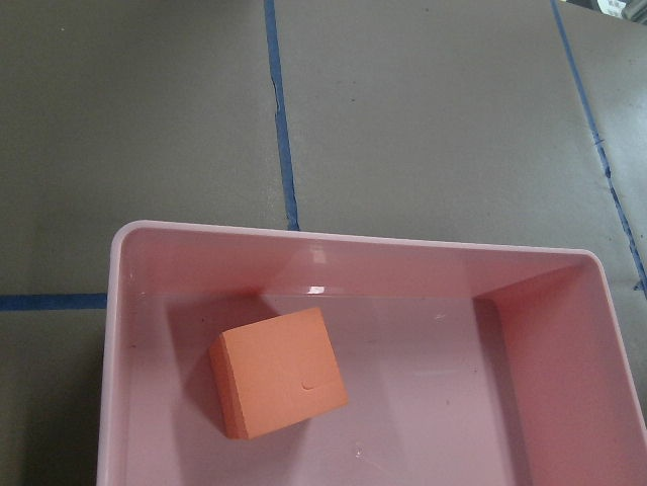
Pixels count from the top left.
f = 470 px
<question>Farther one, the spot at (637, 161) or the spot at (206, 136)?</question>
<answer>spot at (637, 161)</answer>
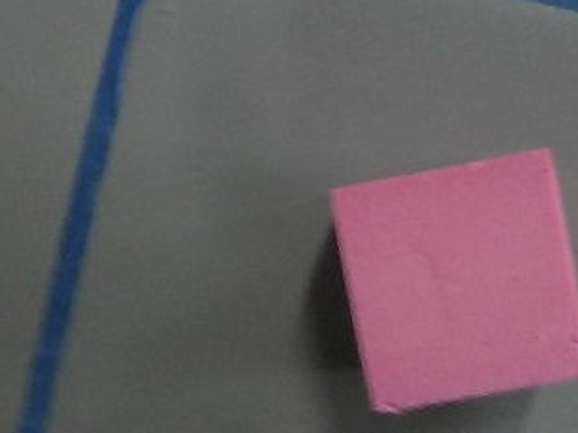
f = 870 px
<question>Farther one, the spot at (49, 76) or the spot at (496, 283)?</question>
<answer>spot at (49, 76)</answer>
